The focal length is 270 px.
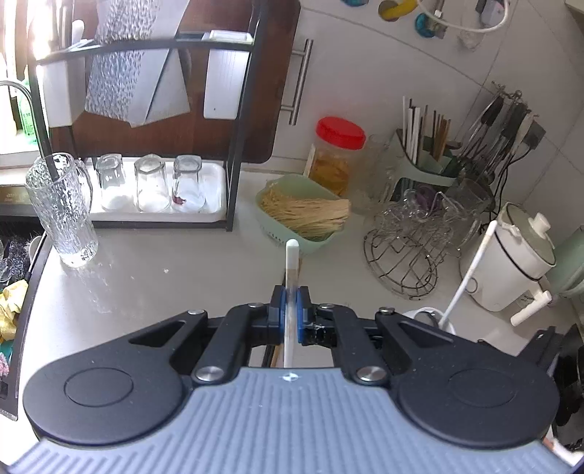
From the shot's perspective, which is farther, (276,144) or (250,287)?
(276,144)

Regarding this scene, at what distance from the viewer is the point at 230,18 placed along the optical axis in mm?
315

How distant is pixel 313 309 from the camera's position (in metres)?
0.113

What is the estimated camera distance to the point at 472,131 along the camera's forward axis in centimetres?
53.2

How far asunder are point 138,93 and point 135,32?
0.270 feet

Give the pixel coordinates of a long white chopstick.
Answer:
[292, 255]

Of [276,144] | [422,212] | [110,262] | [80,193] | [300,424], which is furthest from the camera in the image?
[276,144]

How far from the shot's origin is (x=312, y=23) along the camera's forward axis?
36.6 centimetres

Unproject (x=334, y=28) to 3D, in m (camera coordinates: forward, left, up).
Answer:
(0.378, -0.074, 0.350)

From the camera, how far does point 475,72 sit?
451 mm

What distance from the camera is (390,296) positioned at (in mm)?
448

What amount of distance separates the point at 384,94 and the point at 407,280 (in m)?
0.372

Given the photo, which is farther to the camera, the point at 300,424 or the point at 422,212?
the point at 422,212

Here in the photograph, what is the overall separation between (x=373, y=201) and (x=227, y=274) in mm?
345

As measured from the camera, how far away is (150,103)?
0.938 feet

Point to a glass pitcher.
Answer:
(62,212)

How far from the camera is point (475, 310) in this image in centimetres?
47.1

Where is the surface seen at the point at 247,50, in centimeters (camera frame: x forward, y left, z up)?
(25.1, 4.8, 19.6)

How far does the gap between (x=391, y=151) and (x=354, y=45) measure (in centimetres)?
23.1
